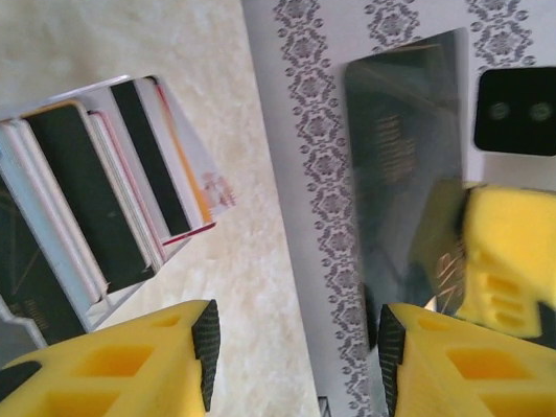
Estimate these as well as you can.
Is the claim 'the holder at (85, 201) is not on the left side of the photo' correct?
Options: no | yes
no
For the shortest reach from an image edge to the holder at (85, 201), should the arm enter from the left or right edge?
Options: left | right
left
